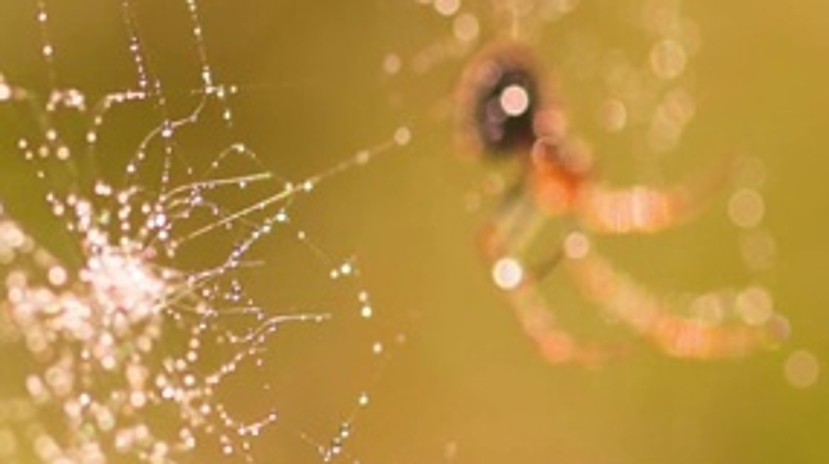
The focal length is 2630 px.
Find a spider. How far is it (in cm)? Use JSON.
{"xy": [581, 216], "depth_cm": 11.0}
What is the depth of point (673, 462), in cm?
11.5
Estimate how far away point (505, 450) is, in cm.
11.5
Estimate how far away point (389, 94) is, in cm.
11.0
